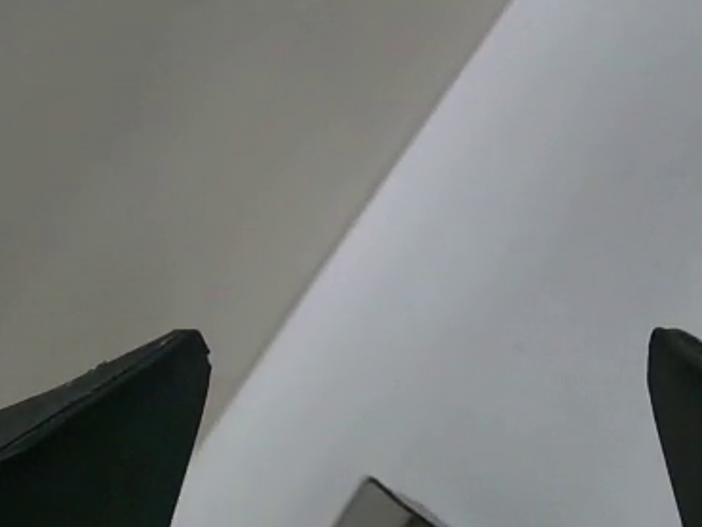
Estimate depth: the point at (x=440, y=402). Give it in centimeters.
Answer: The point at (x=440, y=402) sits about 53.7 centimeters away.
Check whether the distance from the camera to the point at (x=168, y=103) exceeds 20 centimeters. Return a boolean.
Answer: true
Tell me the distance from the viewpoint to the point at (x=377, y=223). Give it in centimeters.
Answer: Estimated at 65.2 centimeters.
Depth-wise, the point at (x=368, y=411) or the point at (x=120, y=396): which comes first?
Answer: That would be the point at (x=120, y=396).
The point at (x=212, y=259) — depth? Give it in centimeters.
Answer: 59.3 centimeters or so.
